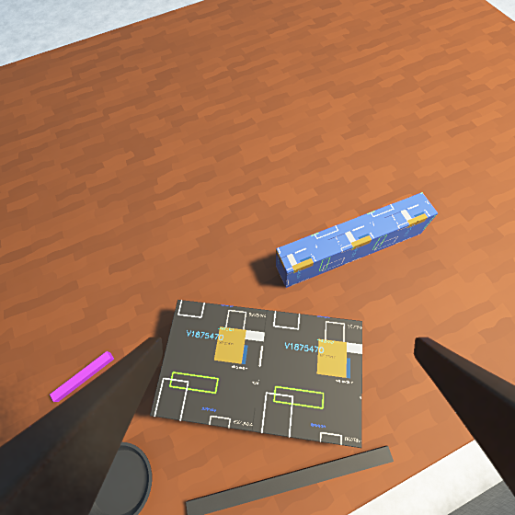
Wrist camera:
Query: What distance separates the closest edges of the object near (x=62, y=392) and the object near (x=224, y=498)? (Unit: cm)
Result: 20.3
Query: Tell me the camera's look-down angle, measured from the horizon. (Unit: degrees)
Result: 66
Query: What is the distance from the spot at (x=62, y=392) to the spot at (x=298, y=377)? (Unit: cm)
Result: 31.8
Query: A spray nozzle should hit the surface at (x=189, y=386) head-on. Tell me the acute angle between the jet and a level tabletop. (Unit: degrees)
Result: 90
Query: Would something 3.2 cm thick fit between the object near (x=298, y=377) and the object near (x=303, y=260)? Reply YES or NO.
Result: YES
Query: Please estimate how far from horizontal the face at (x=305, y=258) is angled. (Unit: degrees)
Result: 1
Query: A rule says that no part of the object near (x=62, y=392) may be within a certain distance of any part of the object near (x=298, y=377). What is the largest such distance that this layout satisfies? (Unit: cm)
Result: 8.9
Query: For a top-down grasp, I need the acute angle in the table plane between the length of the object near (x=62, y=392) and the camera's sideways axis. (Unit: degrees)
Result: 40
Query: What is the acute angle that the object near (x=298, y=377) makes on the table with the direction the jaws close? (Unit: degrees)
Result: 7
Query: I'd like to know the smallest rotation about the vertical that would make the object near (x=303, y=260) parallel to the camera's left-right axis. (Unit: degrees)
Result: 22
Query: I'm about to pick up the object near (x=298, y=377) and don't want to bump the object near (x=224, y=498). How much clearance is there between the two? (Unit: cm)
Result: 1.2
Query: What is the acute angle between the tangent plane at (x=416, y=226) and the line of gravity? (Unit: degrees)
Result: 1
